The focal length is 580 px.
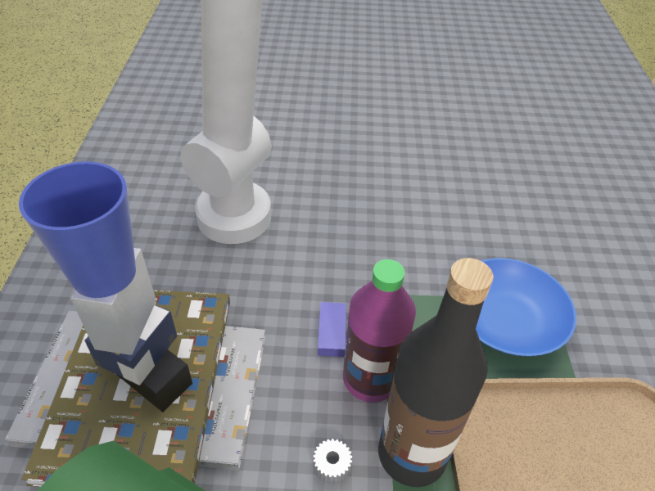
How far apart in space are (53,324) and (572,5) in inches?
53.54

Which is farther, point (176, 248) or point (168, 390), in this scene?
point (176, 248)

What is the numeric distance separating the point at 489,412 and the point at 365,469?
160mm

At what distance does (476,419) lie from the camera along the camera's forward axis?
659mm

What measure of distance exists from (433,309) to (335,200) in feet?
0.811

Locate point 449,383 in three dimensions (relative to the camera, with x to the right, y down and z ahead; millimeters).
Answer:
(98, 111, 465)

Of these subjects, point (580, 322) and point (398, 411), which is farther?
point (580, 322)

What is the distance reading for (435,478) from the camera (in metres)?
0.602

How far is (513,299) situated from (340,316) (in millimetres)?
239

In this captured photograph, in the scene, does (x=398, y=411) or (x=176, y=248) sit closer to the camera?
(x=398, y=411)

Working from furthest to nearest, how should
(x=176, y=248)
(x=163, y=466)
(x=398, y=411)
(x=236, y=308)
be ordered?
(x=176, y=248)
(x=236, y=308)
(x=163, y=466)
(x=398, y=411)

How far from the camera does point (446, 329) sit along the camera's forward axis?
444 millimetres

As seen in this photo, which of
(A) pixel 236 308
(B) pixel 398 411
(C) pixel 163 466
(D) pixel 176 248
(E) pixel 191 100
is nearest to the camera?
(B) pixel 398 411

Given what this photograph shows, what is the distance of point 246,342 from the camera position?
70.5 centimetres

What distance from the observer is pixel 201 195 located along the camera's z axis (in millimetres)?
855

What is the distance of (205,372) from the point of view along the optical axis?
0.657m

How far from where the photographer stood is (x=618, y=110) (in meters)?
1.109

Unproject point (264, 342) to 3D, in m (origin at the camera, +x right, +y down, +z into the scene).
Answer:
(-0.079, 0.121, 0.724)

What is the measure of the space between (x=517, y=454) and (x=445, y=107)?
67.5 centimetres

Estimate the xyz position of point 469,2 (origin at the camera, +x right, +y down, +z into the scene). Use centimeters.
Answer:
(34.7, -59.5, 141.6)

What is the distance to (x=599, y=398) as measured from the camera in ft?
2.238

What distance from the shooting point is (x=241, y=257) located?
82.1 centimetres

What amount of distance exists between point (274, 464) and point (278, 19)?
3.373 feet
